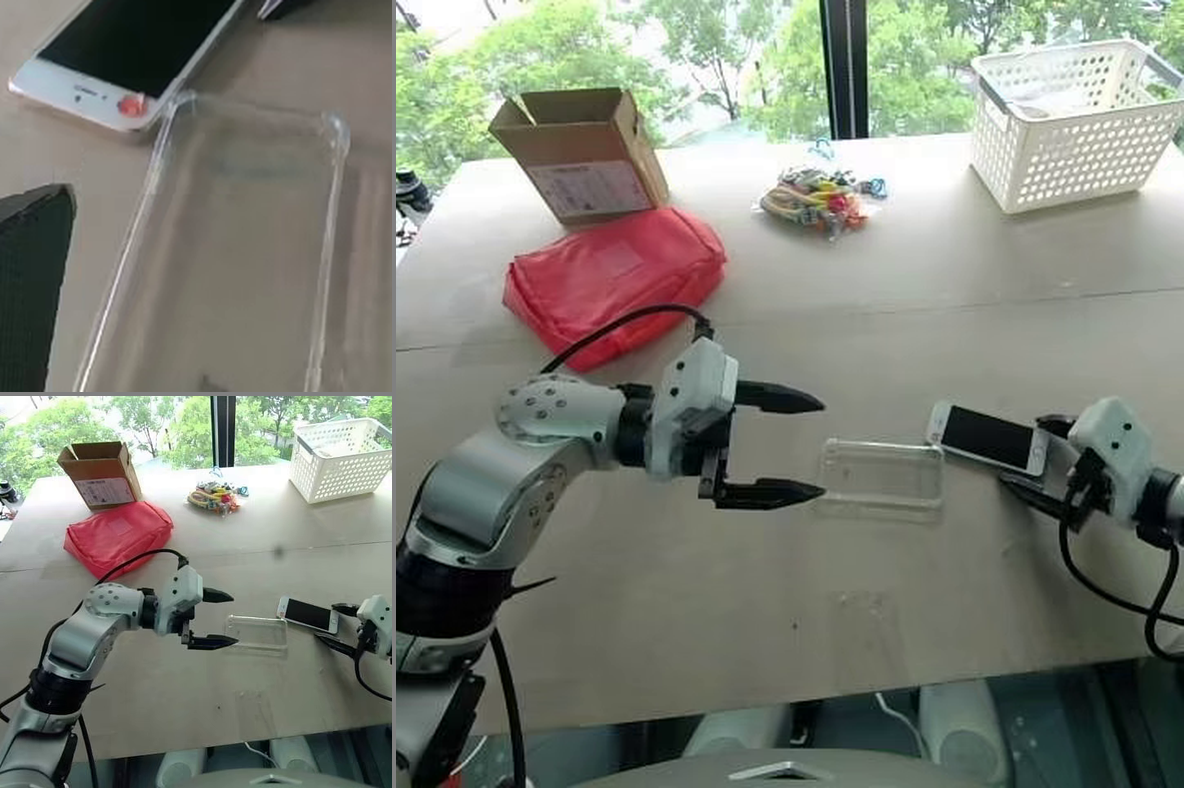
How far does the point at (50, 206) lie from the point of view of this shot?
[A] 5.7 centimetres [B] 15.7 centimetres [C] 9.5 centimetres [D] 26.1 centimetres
[C] 9.5 centimetres
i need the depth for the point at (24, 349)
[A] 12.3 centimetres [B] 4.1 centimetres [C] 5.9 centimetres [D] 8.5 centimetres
[D] 8.5 centimetres
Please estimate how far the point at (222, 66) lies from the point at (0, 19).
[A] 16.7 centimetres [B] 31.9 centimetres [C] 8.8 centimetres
[C] 8.8 centimetres
